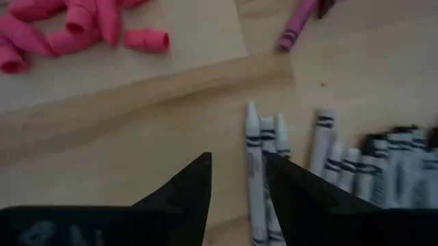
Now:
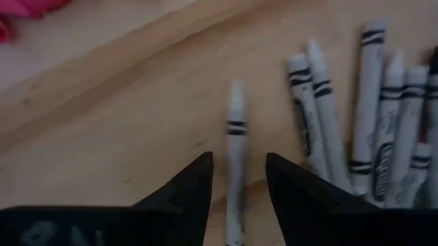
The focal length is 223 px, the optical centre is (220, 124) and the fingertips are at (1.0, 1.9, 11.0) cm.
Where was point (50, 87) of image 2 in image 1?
[52, 117]
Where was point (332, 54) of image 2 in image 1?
[293, 129]
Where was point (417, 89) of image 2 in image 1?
[350, 165]
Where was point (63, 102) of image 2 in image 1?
[63, 131]
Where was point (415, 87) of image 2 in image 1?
[349, 163]
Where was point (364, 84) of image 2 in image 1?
[314, 155]
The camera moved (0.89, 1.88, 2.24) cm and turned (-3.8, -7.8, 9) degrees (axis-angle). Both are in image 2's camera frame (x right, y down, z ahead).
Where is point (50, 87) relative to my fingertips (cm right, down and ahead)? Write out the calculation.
Same point in image 1: (52, 117)
Lens distortion: small
Corrected for the turn = (52, 117) rotated by (3.8, 7.8, -9) degrees = (95, 125)
Disparity in x = 95 - 50 = 45 px
Pixels from centre = 95 - 220 = -125 px
Depth = (focal length * move right - pixels from centre * move ahead) / disparity = (223 * 0.89 - (-125) * 2.24) / 45 = (198.47 - (-280)) / 45 = 478.47 / 45 = 10.6 cm
Right of the camera = (x - centre x) * depth / focal length = (50 - 220) * 10.6 / 223 = -8.1 cm
Down from the camera = (y - centre y) * depth / focal length = (87 - 124) * 10.6 / 223 = -1.8 cm
From the fingertips = (right, down, depth) - fingertips = (-8.1, -1.8, 10.6) - (1.0, 1.9, 11.0) = (-9.1, -3.7, -0.4) cm
Between the fingers? no
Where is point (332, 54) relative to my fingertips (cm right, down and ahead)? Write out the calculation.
Same point in image 1: (293, 129)
Lens distortion: small
Corrected for the turn = (293, 129) rotated by (3.8, 7.8, -9) degrees = (327, 99)
Disparity in y = 99 - 54 = 45 px
Pixels from centre = 99 - 124 = -25 px
Depth = (focal length * move down - pixels from centre * move ahead) / disparity = (223 * 1.88 - (-25) * 2.24) / 45 = (419.24 - (-56)) / 45 = 475.24 / 45 = 10.6 cm
Right of the camera = (x - centre x) * depth / focal length = (332 - 220) * 10.6 / 223 = 5.3 cm
Down from the camera = (y - centre y) * depth / focal length = (54 - 124) * 10.6 / 223 = -3.3 cm
From the fingertips = (right, down, depth) - fingertips = (5.3, -3.3, 10.6) - (1.0, 1.9, 11.0) = (4.3, -5.2, -0.4) cm
Between the fingers? no
